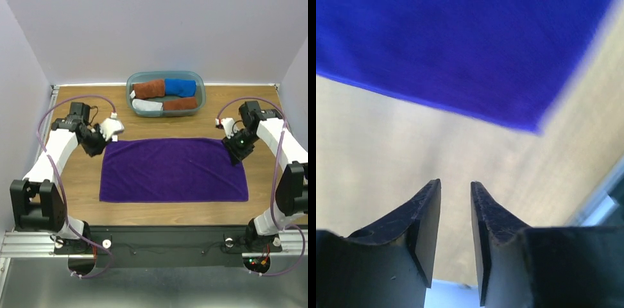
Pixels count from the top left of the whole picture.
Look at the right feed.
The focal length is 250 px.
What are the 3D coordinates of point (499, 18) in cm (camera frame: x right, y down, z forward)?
(2.0, -9.3, 17.4)

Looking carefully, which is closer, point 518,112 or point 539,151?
point 518,112

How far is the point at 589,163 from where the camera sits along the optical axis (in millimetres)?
243

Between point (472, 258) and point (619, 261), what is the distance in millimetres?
325

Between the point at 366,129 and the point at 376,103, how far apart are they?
28 mm

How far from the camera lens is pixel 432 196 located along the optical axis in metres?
0.12

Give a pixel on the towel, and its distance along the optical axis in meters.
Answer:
(451, 58), 0.188 meters

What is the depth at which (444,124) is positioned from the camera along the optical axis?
220 millimetres

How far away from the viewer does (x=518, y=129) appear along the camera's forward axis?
223mm

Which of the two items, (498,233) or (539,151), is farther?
(539,151)

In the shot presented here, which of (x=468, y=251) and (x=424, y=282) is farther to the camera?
(x=468, y=251)

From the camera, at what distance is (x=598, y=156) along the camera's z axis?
239mm

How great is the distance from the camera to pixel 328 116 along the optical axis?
0.22 m

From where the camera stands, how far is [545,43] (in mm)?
183

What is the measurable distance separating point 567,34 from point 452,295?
0.40 meters

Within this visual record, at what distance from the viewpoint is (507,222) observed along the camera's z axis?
84 mm

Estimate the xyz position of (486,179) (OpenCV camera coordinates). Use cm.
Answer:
(1.6, 2.6, 25.5)

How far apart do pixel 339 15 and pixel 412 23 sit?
5.0cm
